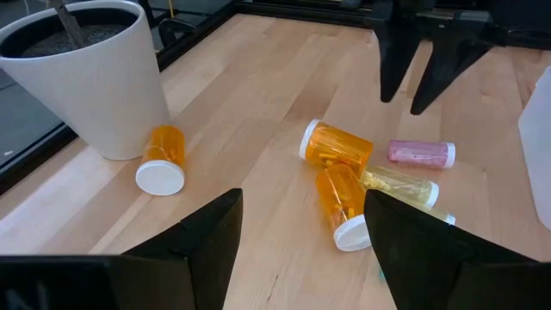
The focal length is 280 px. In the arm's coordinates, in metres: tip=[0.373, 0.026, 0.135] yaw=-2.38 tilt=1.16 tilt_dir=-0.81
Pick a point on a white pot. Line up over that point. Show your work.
White pot: pixel (86, 77)
Where the gripper would land: below the image
Gap right in the image ≈ -0.177 m
Gap up in the image ≈ 0.155 m
Image right, in the arm's axes = (cos(yaw), sin(yaw)) = (cos(-2.38), sin(-2.38)) = (-0.724, -0.690)
Image up, in the arm's axes = (-sin(yaw), cos(yaw)) = (0.690, -0.724)
Move = gap right · image right + gap up · image up = -0.177 · (-0.724, -0.690) + 0.155 · (0.690, -0.724) = (0.235, 0.010) m
Target = tip + move = (0.373, 0.026) + (0.235, 0.010) = (0.608, 0.036) m
Distance to move = √(0.235² + 0.010²) = 0.235 m
Already lined up (within 0.02 m)? 0.235 ≥ 0.02, so no
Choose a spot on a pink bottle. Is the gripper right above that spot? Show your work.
Pink bottle: pixel (423, 154)
Where the gripper would land: below the image
Gap right in the image ≈ 0.141 m
Gap up in the image ≈ 0.148 m
Image right, in the arm's axes = (cos(yaw), sin(yaw)) = (cos(-2.38), sin(-2.38)) = (-0.724, -0.690)
Image up, in the arm's axes = (-sin(yaw), cos(yaw)) = (0.690, -0.724)
Move = gap right · image right + gap up · image up = 0.141 · (-0.724, -0.690) + 0.148 · (0.690, -0.724) = (0.000, -0.204) m
Target = tip + move = (0.373, 0.026) + (0.000, -0.204) = (0.373, -0.178) m
Distance to move = √(0.000² + (-0.204)²) = 0.204 m
Lined up (within 0.02 m)? 0.204 ≥ 0.02, so no
